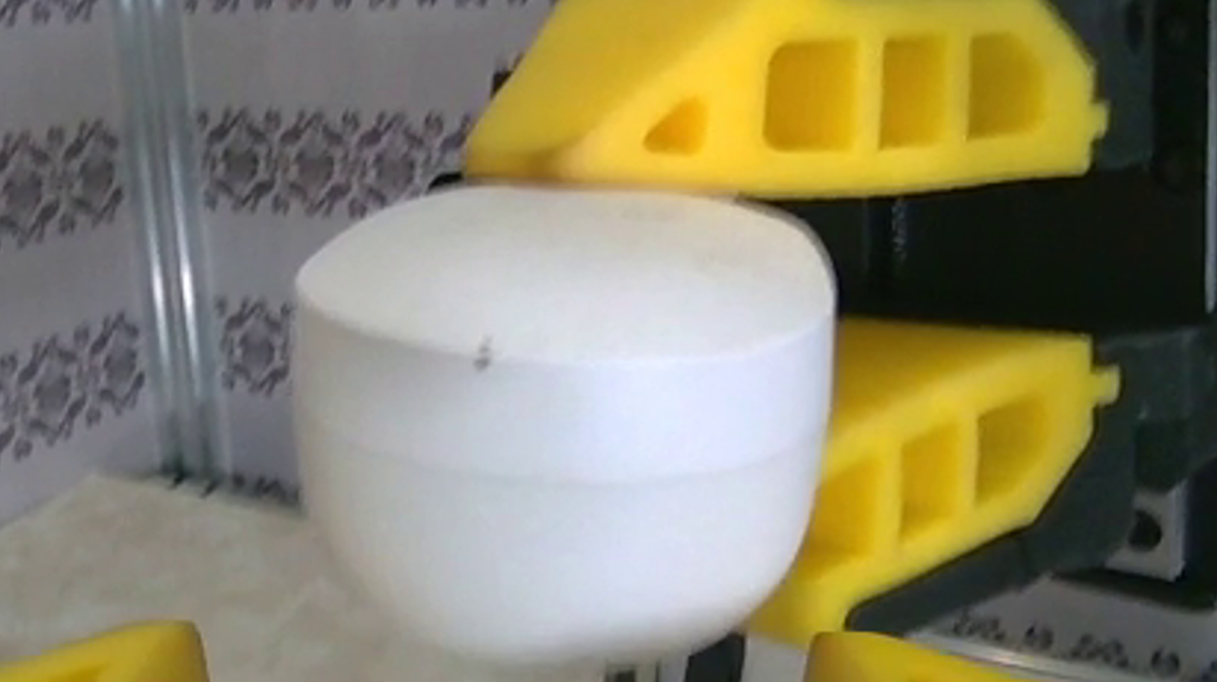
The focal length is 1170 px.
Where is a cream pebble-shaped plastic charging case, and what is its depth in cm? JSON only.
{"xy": [562, 388], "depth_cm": 7.4}
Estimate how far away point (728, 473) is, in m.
0.078
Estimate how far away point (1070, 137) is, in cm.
12.3
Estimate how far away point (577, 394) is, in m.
0.074
